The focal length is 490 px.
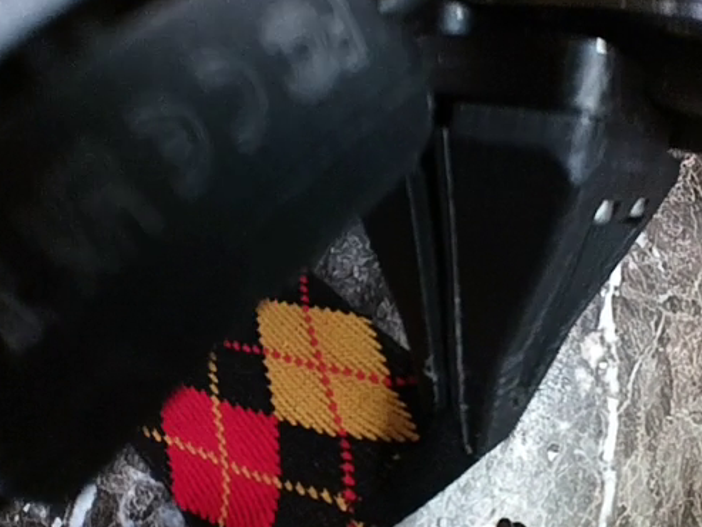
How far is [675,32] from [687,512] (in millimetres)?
183

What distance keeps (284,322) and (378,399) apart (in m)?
0.04

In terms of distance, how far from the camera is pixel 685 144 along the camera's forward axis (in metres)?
0.07

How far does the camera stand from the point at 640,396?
16.1 cm

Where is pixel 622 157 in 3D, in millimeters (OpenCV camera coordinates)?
(37, -15, 59)

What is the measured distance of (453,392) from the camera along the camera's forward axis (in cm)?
9.5

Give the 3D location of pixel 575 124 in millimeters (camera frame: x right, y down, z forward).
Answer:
(25, -16, 49)

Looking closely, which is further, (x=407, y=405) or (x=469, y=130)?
(x=407, y=405)

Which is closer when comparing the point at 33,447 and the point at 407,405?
the point at 33,447

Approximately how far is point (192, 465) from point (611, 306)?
16.3cm

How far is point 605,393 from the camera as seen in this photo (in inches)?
6.31

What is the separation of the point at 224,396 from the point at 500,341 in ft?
0.28

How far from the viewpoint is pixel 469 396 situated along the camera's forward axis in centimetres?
9.0

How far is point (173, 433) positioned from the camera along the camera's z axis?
0.13m

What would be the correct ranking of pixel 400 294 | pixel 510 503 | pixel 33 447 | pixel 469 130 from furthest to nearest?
pixel 510 503, pixel 400 294, pixel 469 130, pixel 33 447

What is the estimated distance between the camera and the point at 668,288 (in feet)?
0.61

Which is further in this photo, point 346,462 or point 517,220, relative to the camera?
point 346,462

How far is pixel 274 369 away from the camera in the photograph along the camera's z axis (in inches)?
5.22

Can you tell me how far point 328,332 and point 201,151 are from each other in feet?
0.38

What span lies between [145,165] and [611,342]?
0.19 meters

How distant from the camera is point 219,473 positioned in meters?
0.12

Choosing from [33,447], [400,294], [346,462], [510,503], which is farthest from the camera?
[510,503]

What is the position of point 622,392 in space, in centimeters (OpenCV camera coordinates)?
(10.3, 4.8, 16.1)
